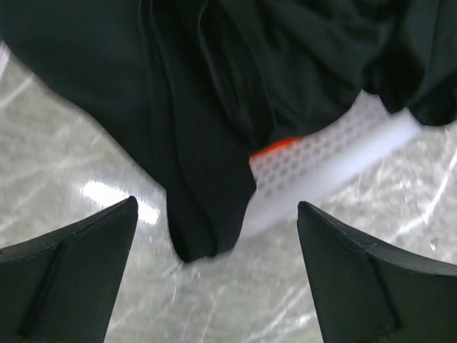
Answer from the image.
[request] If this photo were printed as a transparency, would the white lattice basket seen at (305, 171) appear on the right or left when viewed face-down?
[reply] Left
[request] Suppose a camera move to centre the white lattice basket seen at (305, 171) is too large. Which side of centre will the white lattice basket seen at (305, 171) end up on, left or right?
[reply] Left
